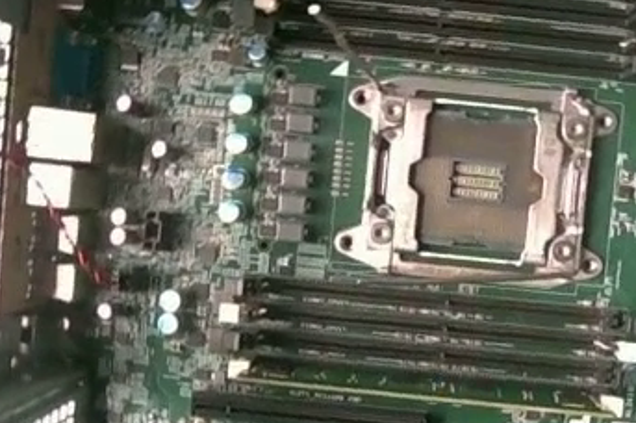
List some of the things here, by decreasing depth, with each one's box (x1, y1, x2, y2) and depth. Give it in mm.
black PCIe slot: [248, 297, 614, 347]; 285 mm
black PCIe slot: [241, 327, 617, 380]; 285 mm
metal CPU socket: [336, 78, 616, 282]; 285 mm
black PCIe slot: [278, 30, 632, 80]; 283 mm
black PCIe slot: [278, 13, 634, 58]; 282 mm

